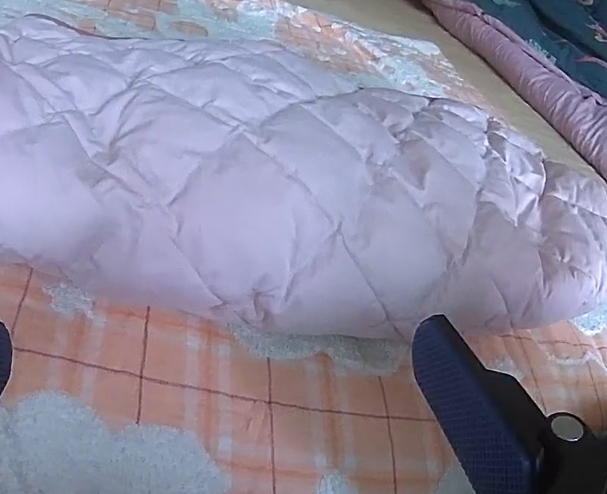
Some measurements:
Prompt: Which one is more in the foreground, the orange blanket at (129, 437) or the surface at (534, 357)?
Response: Should be the orange blanket at (129, 437).

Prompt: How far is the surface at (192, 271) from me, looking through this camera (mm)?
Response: It's 231 mm away.

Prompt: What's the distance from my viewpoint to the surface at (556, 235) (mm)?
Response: 359 mm, roughly.

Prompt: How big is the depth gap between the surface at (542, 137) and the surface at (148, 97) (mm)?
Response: By about 573 mm.

